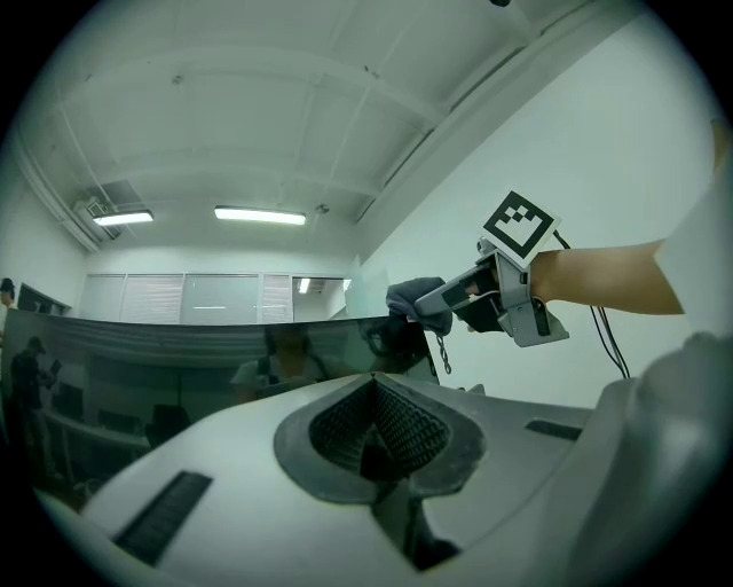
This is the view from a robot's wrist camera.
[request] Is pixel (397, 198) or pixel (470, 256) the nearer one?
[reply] Pixel (470, 256)
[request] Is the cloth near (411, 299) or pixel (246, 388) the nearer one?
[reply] Pixel (246, 388)
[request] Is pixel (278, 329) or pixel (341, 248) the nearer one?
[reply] Pixel (278, 329)
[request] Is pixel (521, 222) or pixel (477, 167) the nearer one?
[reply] Pixel (521, 222)
